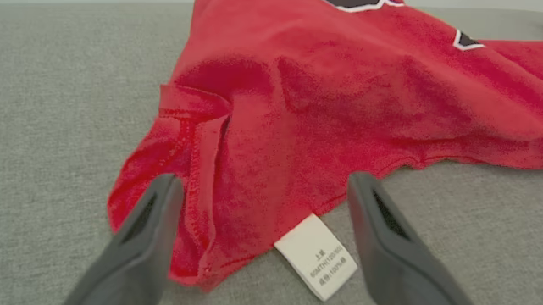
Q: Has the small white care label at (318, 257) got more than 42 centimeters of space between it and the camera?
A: no
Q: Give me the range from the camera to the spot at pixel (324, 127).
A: 19.8 centimeters
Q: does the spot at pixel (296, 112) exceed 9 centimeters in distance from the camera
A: yes
